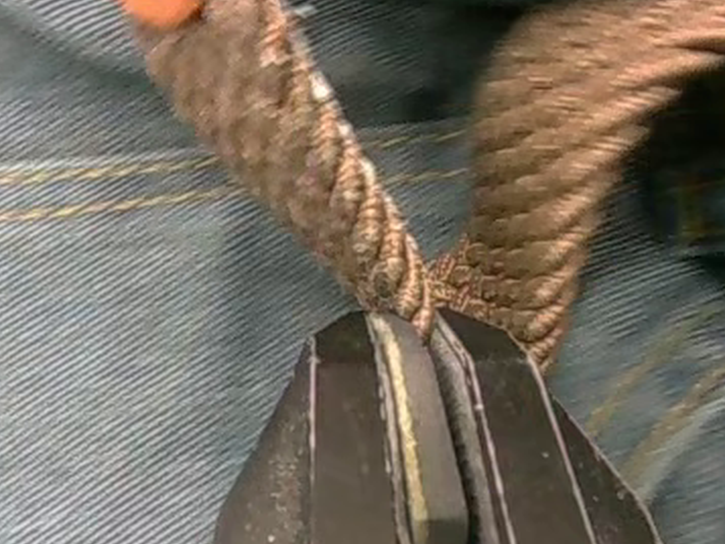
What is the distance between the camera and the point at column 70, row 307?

4.9 inches

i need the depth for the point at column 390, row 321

3.1 inches

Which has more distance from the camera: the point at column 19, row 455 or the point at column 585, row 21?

the point at column 19, row 455

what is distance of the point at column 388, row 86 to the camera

4.8 inches

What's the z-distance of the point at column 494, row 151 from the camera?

3.6 inches

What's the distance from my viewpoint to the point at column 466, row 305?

3.8 inches

